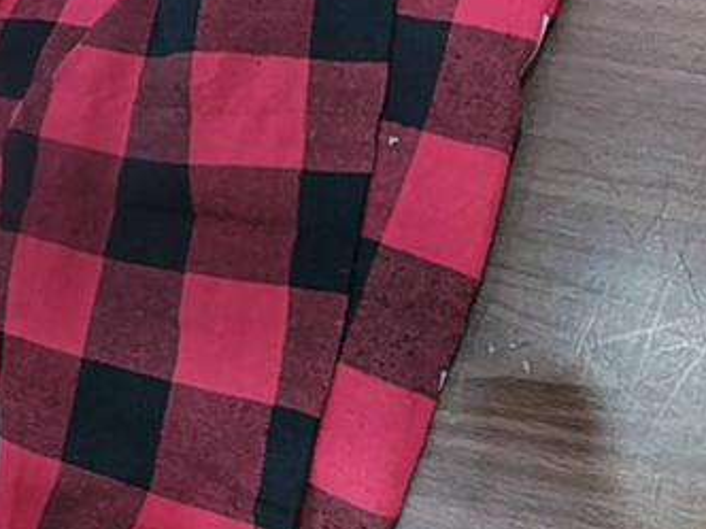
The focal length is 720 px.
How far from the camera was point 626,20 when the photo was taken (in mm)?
215

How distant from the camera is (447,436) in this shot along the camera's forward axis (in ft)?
0.694

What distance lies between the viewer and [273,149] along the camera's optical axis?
232 mm

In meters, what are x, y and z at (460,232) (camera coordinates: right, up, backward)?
(0.032, 0.009, -0.212)

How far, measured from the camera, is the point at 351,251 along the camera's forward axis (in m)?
0.221

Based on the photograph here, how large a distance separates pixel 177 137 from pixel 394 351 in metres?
0.104

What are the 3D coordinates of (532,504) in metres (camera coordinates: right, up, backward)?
(0.052, -0.071, -0.199)

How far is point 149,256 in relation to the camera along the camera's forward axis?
0.815 ft

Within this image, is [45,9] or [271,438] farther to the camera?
[45,9]

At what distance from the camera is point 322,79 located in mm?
232

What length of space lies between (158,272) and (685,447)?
0.180 meters

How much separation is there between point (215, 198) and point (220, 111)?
0.029m

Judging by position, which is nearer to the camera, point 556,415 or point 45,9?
point 556,415

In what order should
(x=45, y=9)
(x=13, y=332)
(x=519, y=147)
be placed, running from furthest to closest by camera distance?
(x=45, y=9), (x=13, y=332), (x=519, y=147)

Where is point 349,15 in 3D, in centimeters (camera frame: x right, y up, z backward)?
(-0.1, 8.4, -23.4)

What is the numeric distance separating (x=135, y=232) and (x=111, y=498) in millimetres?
95

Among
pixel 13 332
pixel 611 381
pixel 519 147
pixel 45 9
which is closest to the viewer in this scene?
pixel 611 381

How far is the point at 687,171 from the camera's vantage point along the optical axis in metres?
0.201

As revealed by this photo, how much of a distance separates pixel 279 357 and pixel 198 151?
0.074m

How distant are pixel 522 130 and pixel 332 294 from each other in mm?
78

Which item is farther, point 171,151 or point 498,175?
point 171,151

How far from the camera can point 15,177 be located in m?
0.267

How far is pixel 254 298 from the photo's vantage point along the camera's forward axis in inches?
9.10
